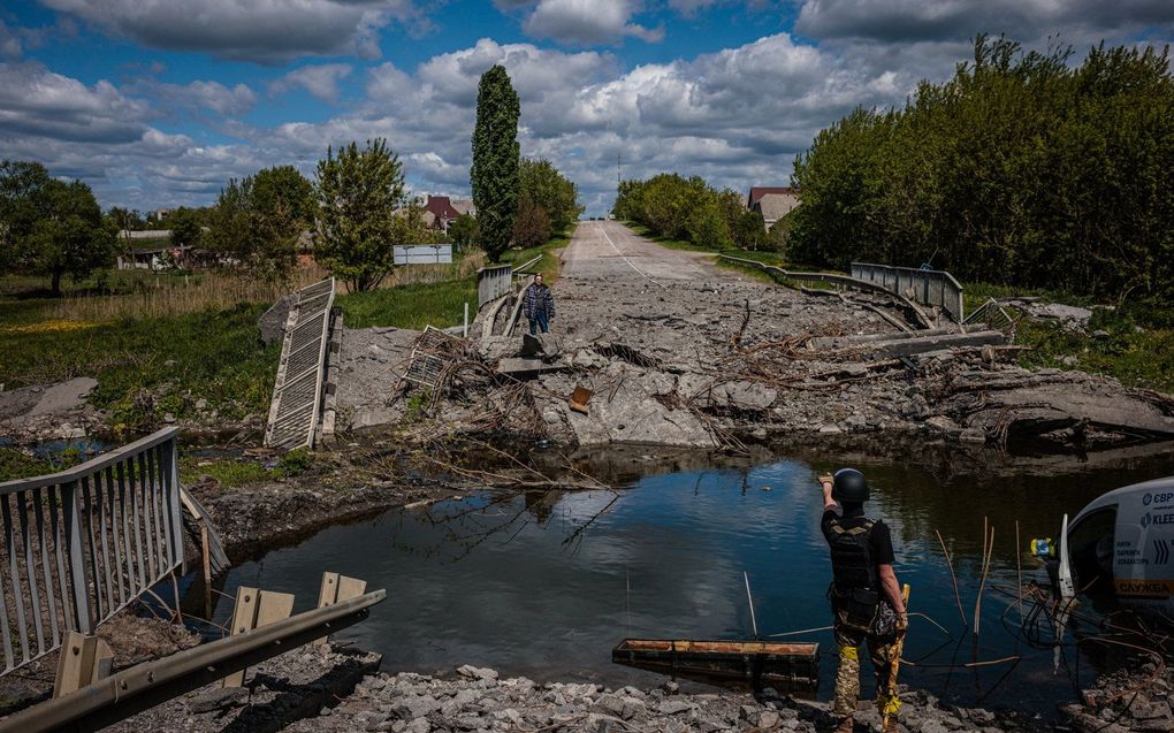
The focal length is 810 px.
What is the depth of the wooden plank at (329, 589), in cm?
625.4
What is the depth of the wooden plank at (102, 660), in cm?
421.9
